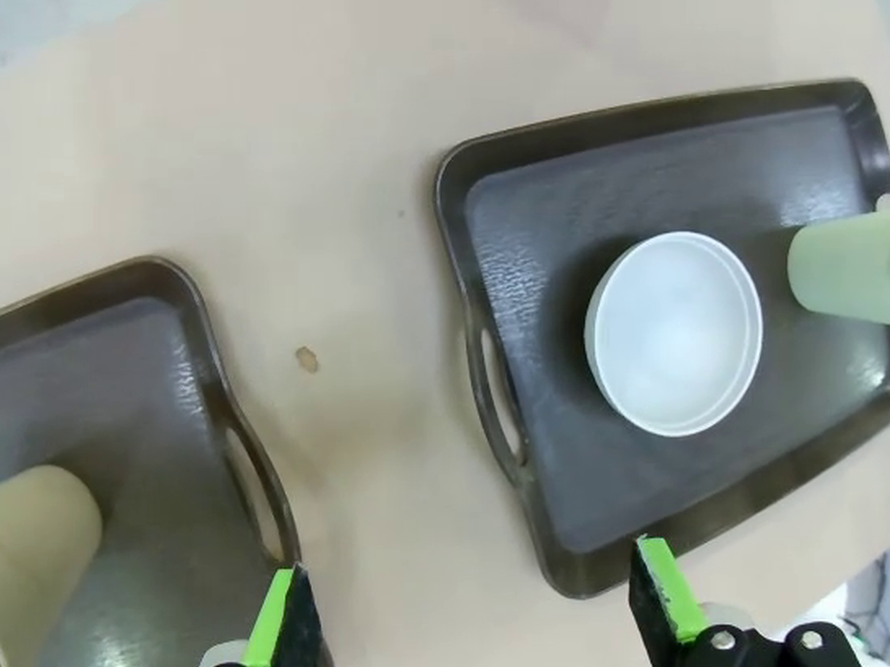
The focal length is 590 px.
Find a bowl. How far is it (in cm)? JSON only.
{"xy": [674, 322], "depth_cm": 34.7}
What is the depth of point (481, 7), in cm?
32.9
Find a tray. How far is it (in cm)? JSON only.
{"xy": [543, 203], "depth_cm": 34.5}
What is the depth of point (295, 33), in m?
0.307
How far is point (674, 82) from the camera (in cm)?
36.1
